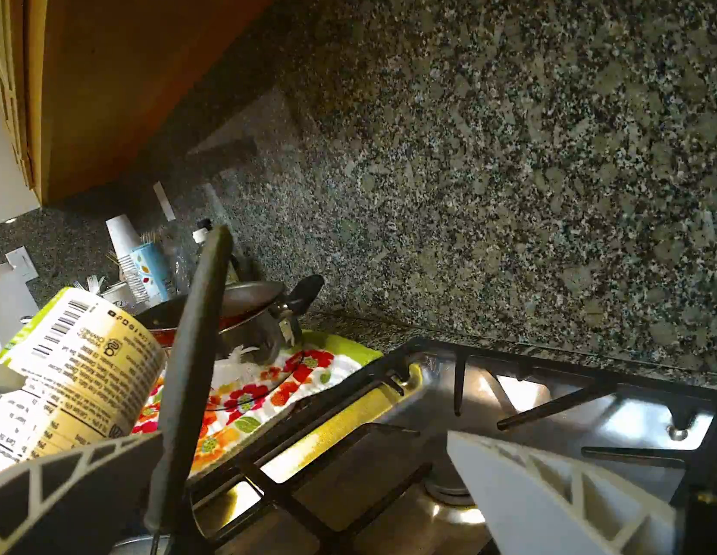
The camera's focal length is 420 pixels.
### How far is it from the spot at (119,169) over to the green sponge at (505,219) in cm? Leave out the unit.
not in the image

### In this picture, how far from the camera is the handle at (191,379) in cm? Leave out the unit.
14.7

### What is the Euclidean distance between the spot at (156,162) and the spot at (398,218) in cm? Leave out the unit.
83.6

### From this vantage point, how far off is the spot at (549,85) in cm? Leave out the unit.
33.7

